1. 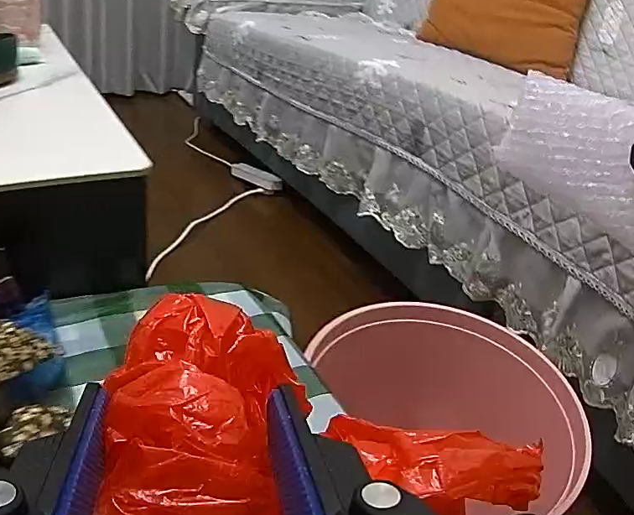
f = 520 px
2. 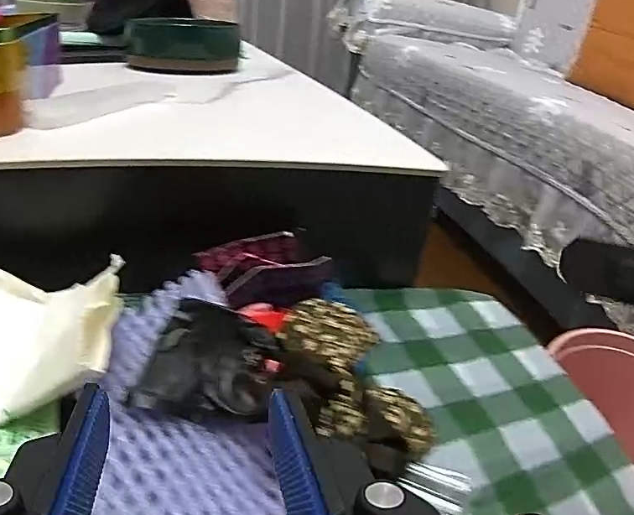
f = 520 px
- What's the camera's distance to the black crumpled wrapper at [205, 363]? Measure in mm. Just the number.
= 216
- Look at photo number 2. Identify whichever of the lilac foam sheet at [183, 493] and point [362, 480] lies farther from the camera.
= lilac foam sheet at [183, 493]
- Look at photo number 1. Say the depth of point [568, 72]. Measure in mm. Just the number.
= 1171
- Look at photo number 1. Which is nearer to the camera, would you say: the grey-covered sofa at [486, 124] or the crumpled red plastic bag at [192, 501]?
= crumpled red plastic bag
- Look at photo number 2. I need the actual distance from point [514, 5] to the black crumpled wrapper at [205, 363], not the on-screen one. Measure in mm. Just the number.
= 2372
